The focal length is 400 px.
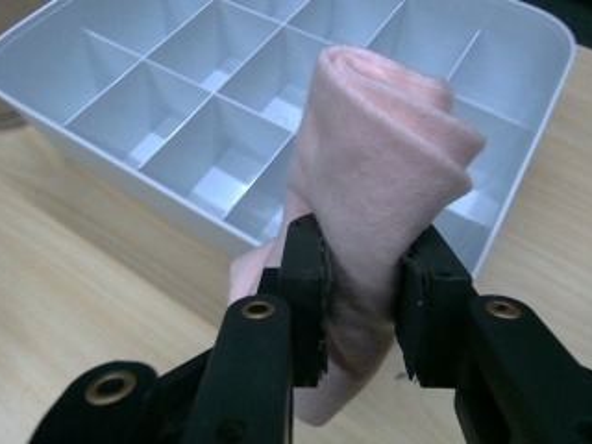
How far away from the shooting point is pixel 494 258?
0.26 meters

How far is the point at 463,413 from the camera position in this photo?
7.0cm

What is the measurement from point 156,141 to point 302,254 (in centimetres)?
26.2

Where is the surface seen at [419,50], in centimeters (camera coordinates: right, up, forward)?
(10.0, 13.9, 32.0)

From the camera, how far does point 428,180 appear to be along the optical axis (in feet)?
0.24

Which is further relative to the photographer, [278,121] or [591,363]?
[278,121]

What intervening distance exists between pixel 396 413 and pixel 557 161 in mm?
224

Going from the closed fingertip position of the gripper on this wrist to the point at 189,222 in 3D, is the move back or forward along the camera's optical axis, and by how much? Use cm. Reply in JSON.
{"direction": "forward", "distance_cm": 12.3}

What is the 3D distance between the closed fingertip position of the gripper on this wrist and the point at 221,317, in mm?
160

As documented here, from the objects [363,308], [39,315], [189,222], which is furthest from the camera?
[39,315]

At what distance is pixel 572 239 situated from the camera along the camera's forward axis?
264 millimetres

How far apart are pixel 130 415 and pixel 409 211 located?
0.06m

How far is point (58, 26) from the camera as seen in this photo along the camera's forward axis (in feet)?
0.91

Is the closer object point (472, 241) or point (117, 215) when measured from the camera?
point (472, 241)

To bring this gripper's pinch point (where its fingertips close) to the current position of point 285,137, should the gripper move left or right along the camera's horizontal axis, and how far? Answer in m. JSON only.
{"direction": "left", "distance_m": 0.022}

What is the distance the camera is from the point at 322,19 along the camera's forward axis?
0.33m

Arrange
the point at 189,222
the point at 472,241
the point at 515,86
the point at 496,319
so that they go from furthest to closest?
the point at 515,86 > the point at 189,222 > the point at 472,241 > the point at 496,319

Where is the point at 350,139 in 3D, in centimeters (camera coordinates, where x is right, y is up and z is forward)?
(1.1, 1.6, 7.9)

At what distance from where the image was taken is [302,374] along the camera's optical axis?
0.256 ft

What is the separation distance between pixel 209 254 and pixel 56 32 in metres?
0.18

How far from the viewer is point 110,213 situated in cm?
28.8

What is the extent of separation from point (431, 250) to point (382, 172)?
0.79 inches

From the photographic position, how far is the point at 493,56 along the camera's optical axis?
284 mm

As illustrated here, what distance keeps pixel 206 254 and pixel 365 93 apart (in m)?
0.21

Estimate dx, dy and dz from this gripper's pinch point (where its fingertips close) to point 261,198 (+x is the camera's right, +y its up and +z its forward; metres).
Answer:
(-0.037, 0.021, 0.140)

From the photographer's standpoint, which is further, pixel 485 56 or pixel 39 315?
pixel 485 56

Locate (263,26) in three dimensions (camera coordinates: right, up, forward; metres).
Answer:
(-0.024, 0.148, 0.306)
